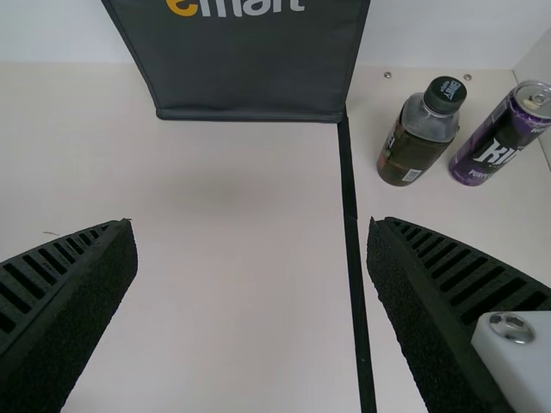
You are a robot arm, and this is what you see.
The bottle measures 0.067 m across.
The purple can has a depth from the camera of 0.395 m.
